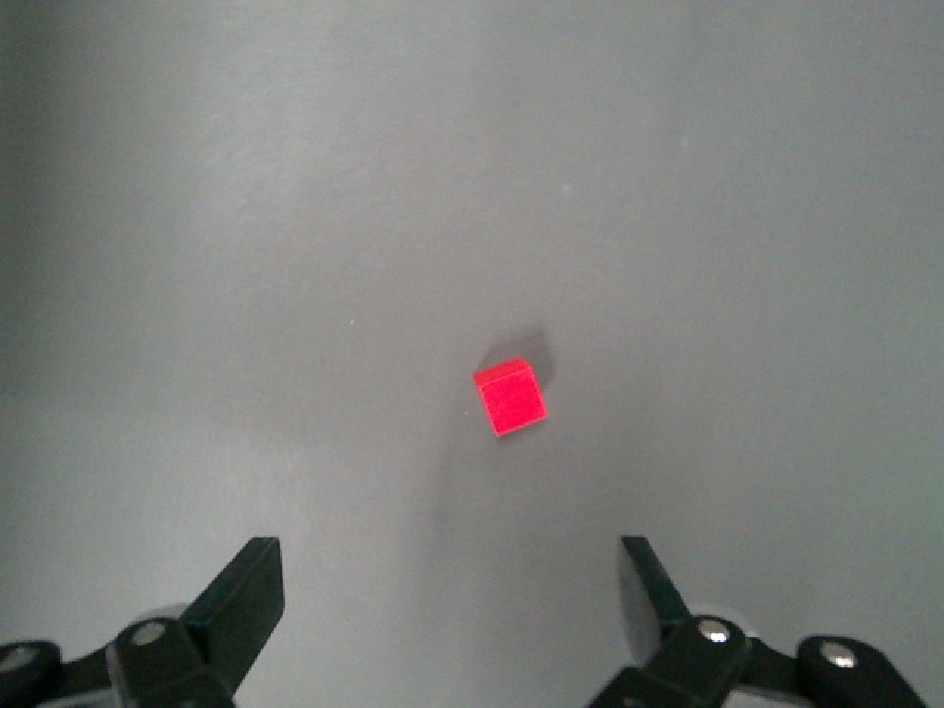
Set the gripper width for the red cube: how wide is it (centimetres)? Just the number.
3.6

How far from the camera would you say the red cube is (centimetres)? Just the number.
35.3

